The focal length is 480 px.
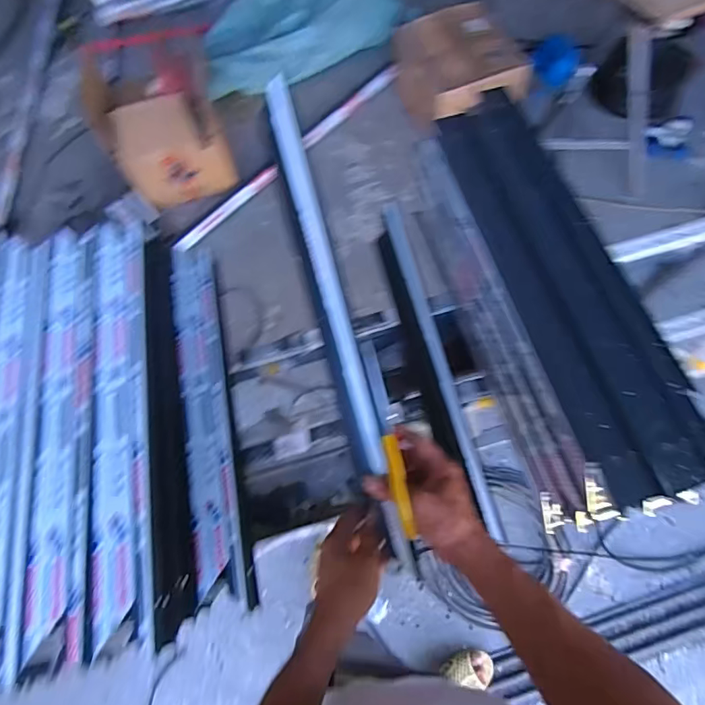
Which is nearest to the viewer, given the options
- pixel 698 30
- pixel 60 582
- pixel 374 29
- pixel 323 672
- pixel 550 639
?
pixel 550 639

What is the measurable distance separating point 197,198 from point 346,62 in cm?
88.3

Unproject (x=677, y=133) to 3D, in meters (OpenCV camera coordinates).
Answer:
(1.206, -0.811, 1.785)

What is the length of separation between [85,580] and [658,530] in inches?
55.63

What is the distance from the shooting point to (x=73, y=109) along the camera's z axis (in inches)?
91.07

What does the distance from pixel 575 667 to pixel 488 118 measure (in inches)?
26.17

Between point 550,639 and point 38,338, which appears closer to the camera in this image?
point 550,639

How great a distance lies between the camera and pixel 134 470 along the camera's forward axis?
573 millimetres

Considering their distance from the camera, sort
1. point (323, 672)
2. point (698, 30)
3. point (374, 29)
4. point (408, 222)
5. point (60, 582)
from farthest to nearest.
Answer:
point (374, 29)
point (698, 30)
point (408, 222)
point (60, 582)
point (323, 672)

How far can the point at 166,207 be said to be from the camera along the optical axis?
192.6 cm

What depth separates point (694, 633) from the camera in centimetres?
120.8

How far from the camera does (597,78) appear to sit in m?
1.666

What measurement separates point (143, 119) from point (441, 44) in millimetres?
1171

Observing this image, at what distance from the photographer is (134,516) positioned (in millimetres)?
553

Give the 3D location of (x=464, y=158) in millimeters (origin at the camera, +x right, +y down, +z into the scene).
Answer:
(158, -274, 679)

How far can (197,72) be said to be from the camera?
1.789 m

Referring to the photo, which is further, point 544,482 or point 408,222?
point 408,222

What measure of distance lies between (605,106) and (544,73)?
386 millimetres

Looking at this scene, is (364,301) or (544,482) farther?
(364,301)

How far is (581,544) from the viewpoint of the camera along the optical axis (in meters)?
1.299

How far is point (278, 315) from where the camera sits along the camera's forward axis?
5.699 feet

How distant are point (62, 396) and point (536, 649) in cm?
60.3

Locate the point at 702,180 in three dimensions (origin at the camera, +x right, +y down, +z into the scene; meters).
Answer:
(1.284, -0.631, 1.764)
